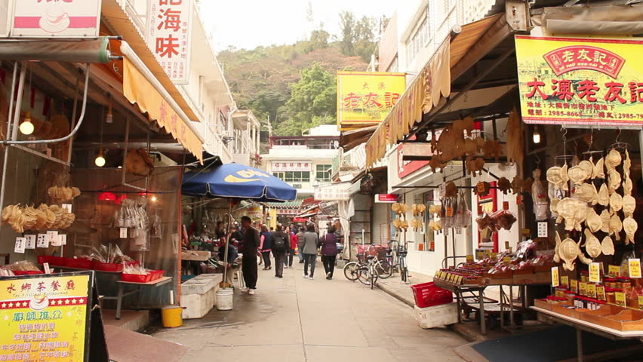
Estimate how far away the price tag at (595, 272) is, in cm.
464.8
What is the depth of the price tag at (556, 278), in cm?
519.9
